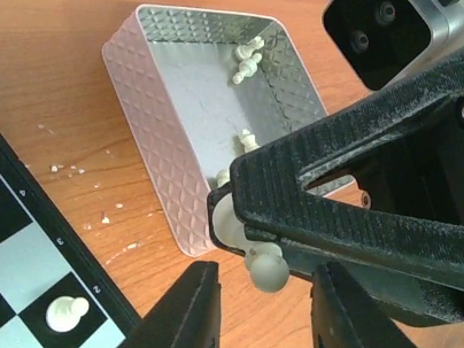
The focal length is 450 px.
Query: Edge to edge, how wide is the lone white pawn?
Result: 17 millimeters
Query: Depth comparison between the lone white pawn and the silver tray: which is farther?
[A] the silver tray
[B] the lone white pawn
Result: [A] the silver tray
